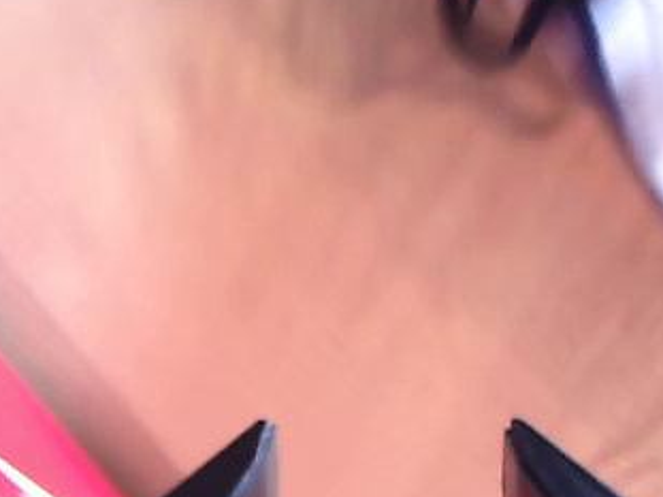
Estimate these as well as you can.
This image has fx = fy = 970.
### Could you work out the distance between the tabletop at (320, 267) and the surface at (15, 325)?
11.1 cm

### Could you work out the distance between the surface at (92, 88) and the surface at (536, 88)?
15.0 cm

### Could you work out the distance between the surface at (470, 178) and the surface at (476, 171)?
0.3 cm

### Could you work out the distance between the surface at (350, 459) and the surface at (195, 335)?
6.8 cm

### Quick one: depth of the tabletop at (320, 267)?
32.8 cm

